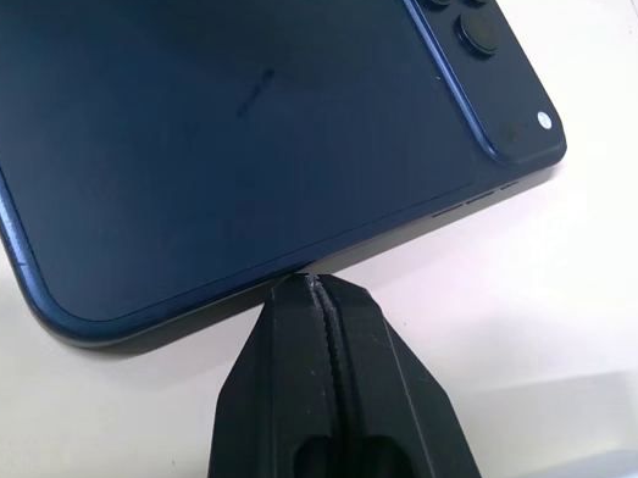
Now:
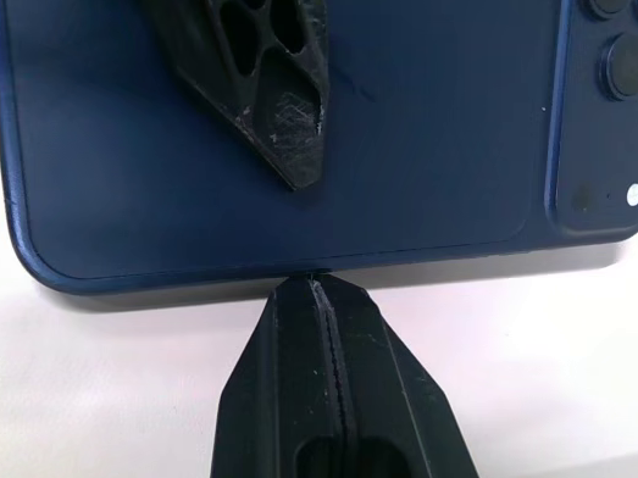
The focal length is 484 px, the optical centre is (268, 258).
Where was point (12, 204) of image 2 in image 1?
moved
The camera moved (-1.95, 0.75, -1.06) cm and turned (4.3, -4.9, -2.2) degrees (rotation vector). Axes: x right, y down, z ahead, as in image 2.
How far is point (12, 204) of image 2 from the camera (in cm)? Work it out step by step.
Match in image 1: it moved, so can't triangulate
Depth ≈ 7.9 cm
